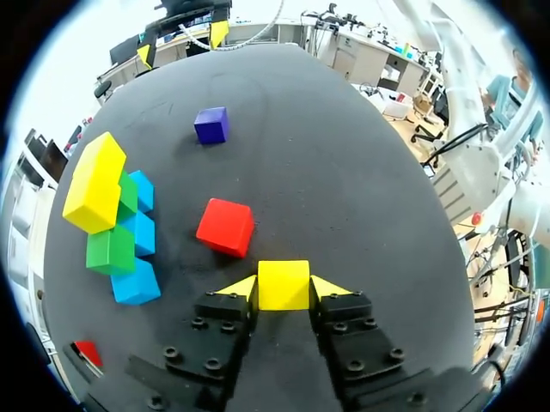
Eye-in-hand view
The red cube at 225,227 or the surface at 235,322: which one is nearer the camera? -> surface at 235,322
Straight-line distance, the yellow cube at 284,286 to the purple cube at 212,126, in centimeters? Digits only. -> 16.3
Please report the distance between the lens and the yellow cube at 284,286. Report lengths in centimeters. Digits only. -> 9.9
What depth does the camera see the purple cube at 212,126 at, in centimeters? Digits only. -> 16.2
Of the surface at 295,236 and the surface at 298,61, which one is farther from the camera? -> surface at 298,61
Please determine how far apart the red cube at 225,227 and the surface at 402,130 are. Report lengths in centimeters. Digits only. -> 208.9
